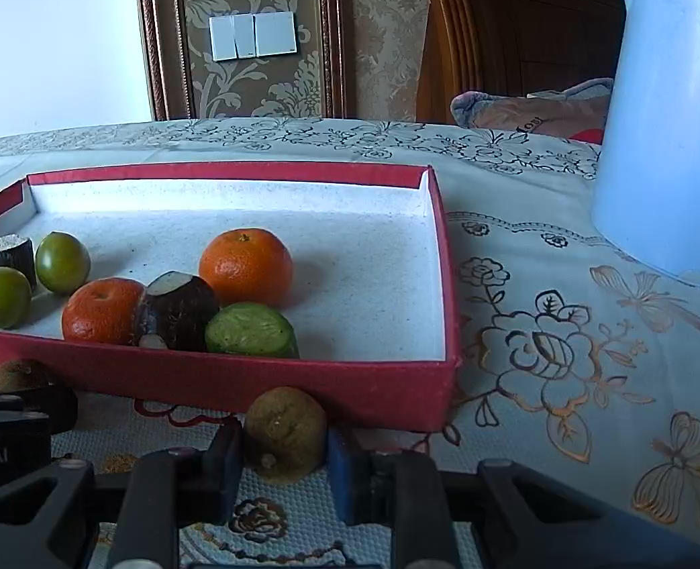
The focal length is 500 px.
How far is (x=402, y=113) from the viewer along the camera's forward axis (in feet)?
3.88

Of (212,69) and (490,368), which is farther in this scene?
(212,69)

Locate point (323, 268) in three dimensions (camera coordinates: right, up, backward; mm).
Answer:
(-14, 8, -266)

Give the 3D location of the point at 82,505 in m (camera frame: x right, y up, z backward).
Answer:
(-0.044, -0.037, -0.069)

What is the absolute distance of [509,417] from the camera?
0.18 m

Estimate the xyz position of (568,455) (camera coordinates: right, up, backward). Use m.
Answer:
(0.081, -0.060, -0.162)

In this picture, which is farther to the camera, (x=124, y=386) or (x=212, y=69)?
(x=212, y=69)

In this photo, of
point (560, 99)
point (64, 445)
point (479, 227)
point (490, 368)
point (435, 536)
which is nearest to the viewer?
point (435, 536)

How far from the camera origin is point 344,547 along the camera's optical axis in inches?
5.23

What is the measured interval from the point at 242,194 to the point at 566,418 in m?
0.24

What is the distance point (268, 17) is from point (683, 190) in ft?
2.76

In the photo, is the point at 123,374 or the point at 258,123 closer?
the point at 123,374

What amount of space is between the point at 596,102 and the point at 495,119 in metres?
0.40

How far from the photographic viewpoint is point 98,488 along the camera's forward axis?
3.00 inches

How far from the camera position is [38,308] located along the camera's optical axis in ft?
0.77

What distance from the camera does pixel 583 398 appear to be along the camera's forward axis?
0.18 meters

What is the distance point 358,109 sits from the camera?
1.12 metres

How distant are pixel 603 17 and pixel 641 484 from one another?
1.67 metres

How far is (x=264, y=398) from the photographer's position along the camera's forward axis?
0.14 m

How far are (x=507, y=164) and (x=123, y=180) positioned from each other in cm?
33.2

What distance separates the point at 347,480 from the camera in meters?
0.10

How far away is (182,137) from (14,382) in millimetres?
438

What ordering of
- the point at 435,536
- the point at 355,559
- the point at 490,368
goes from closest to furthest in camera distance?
the point at 435,536 < the point at 355,559 < the point at 490,368
